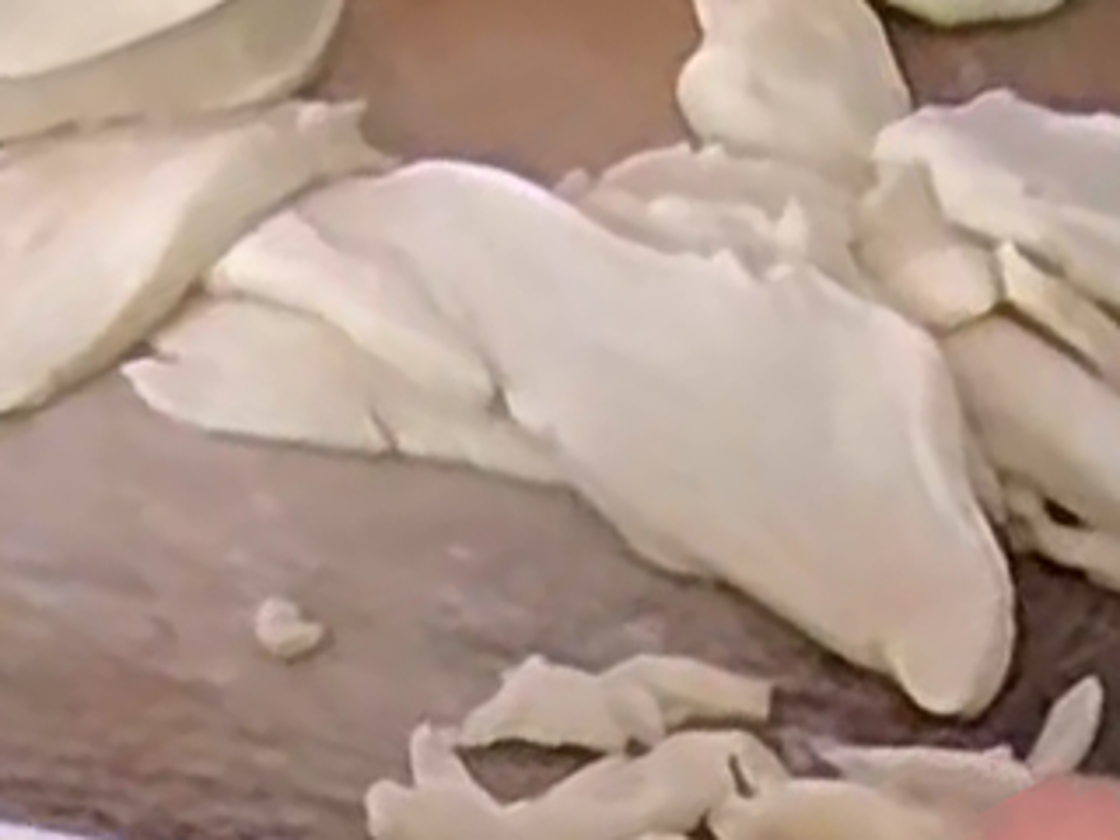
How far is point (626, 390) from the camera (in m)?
0.290
